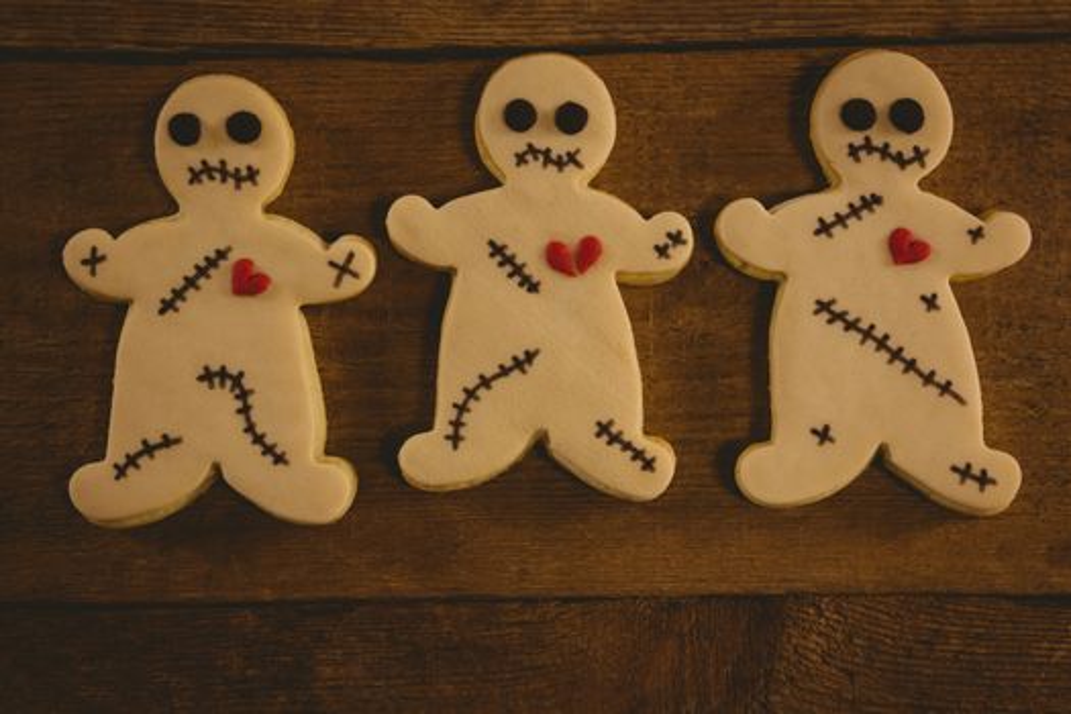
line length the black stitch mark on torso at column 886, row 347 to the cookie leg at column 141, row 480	19 centimeters
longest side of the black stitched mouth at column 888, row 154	2 centimeters
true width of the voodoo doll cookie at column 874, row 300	7 centimeters
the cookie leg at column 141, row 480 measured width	2 centimeters
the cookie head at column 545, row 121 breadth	3 centimeters
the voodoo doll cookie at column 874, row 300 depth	32 centimeters
